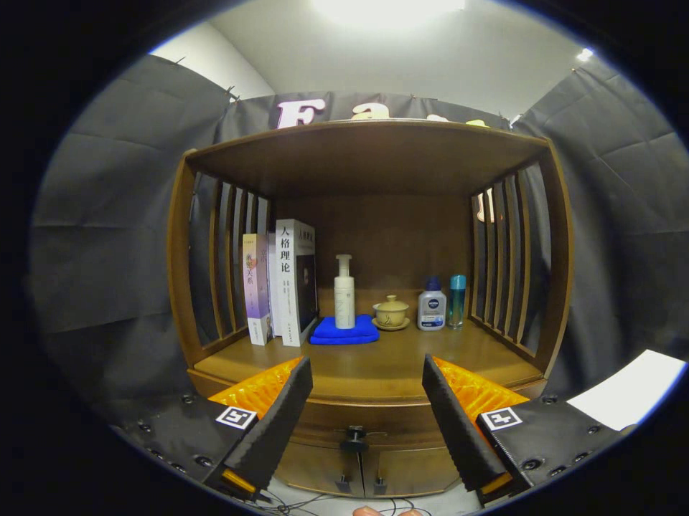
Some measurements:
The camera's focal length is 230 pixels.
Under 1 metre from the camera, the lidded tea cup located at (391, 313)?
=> yes
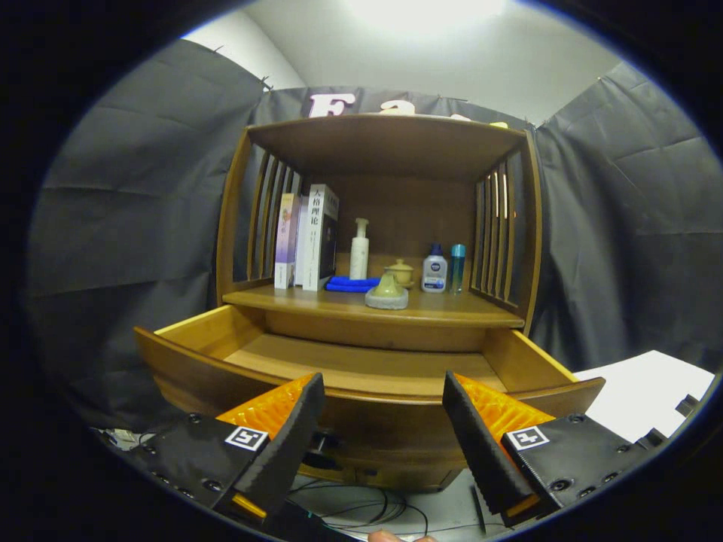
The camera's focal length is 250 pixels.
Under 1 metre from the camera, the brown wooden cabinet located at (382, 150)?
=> yes
